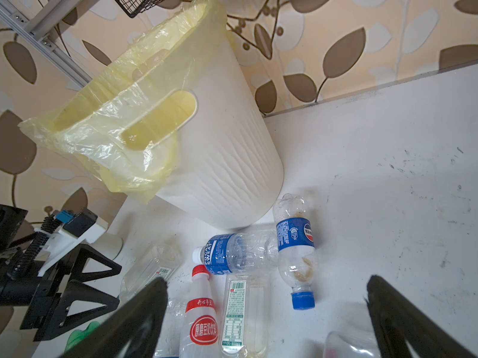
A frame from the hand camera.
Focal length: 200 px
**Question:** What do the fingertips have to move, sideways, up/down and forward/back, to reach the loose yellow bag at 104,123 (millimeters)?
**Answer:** 157 left, 43 up and 130 forward

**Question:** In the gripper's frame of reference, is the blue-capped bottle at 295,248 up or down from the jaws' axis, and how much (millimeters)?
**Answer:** 130 down

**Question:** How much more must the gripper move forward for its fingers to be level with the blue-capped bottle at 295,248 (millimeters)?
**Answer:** 154

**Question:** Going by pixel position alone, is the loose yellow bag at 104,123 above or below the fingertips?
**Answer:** above

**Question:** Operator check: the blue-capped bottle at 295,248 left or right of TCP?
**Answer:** right

